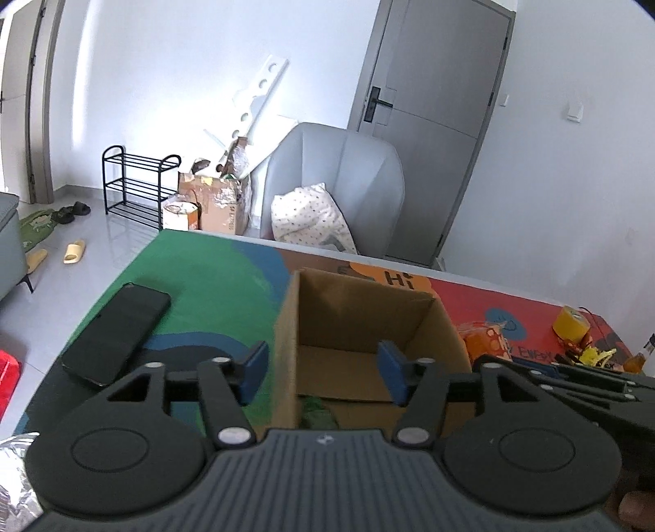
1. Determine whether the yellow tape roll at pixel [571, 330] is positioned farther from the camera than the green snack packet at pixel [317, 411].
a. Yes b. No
a.
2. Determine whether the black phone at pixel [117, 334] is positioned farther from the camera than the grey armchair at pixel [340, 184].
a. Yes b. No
b.
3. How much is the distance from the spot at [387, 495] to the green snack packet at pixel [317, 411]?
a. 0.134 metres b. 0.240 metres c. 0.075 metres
b.
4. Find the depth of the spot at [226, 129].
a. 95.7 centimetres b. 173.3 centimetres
b.
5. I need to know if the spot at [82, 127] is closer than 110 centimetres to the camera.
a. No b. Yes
a.
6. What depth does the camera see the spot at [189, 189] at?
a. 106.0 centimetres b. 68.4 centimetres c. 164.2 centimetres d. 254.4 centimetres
c.
